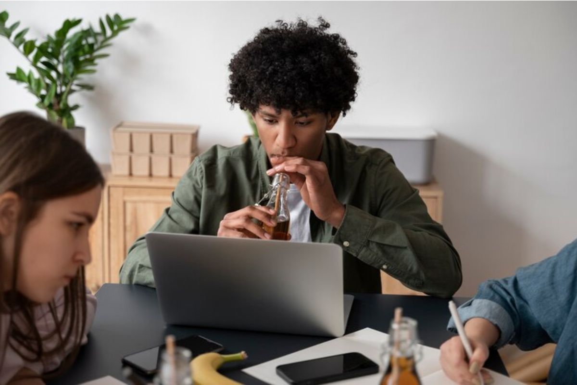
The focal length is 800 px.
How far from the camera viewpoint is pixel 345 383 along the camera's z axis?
1327mm

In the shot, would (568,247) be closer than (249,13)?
Yes

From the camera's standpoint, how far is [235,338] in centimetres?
154

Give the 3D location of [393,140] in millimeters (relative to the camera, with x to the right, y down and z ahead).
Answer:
(440, -216, 3363)

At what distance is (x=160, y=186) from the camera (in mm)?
3348

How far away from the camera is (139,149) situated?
3.40 metres

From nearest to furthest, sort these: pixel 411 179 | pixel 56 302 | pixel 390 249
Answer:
pixel 56 302 → pixel 390 249 → pixel 411 179

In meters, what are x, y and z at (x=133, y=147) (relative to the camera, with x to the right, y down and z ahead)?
(-0.66, -0.19, 3.41)

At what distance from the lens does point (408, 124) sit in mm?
3590

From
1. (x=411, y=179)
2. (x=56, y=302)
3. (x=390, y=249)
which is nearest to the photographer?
(x=56, y=302)

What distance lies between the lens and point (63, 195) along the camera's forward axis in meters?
1.17

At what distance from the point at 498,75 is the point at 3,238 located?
2.80 meters

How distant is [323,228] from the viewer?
2117mm

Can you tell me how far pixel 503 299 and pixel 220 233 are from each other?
0.61 metres

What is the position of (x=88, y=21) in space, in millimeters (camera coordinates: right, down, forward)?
(-885, -756, 3553)

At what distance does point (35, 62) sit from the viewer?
11.0ft

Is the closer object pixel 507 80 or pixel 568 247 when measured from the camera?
pixel 568 247

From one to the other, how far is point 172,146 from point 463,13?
138 centimetres

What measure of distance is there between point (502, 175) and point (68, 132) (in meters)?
2.69

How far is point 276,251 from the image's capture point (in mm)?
1475

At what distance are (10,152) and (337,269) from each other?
0.61 metres

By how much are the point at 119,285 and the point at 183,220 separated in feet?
1.03

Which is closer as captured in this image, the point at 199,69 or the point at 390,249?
the point at 390,249
